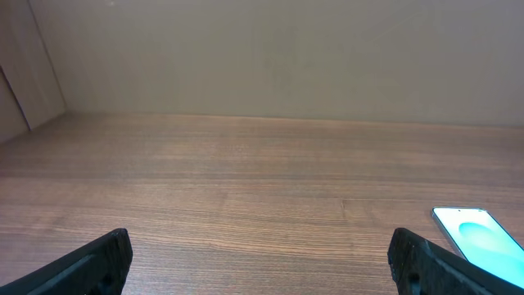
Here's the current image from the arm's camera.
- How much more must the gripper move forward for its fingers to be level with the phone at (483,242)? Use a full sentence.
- Depth-wise, along the approach, the phone at (483,242) lies in front of the fingers by 15.1 centimeters.
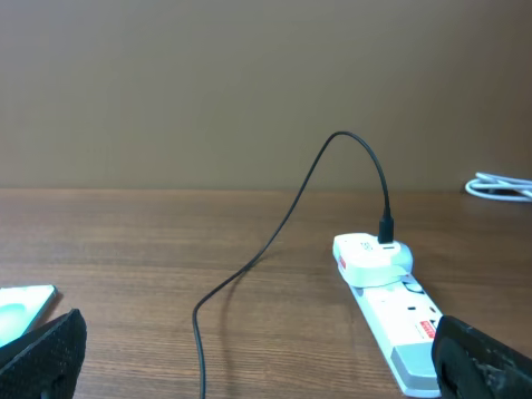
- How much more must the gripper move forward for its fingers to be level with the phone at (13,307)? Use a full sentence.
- Depth-wise, along the approach, the phone at (13,307) lies in front of the fingers by 21.9 centimeters.
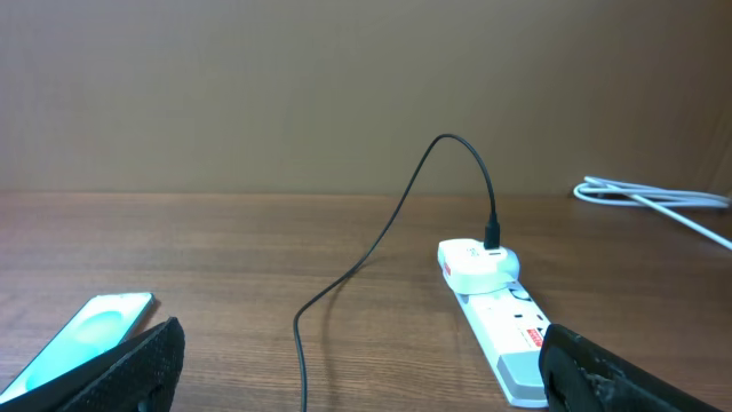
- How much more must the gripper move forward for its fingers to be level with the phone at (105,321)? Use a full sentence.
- Depth-wise, along the approach, the phone at (105,321) lies in front of the fingers by 20.9 centimeters.
